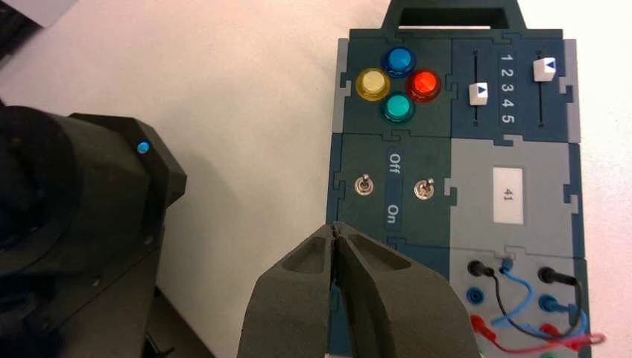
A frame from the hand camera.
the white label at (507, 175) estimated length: 2 in.
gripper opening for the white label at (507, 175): 1 in.
